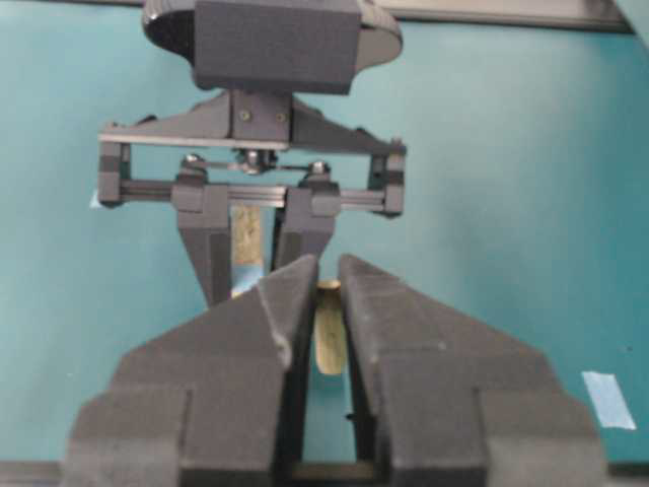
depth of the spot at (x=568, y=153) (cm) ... 52.0
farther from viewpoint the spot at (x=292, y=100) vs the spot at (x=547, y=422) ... spot at (x=292, y=100)
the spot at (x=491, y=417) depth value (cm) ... 7.2
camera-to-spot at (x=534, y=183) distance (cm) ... 48.8
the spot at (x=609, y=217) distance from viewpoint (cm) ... 46.0
